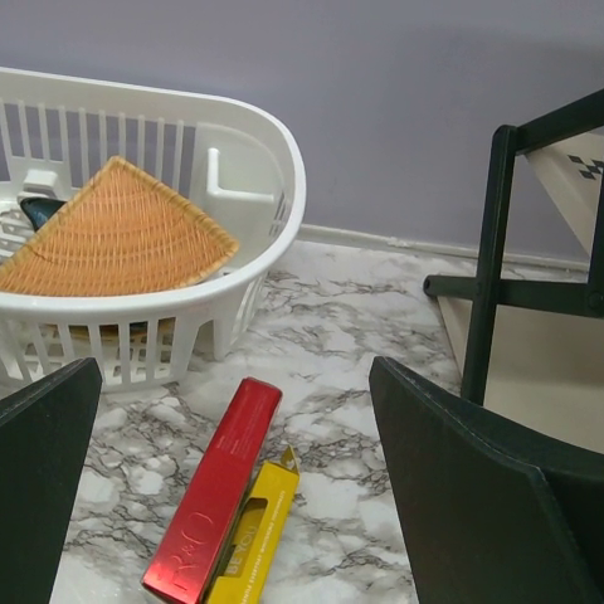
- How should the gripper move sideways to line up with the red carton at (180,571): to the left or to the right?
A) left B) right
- A
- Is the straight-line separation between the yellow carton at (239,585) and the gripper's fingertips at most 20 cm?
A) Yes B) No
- B
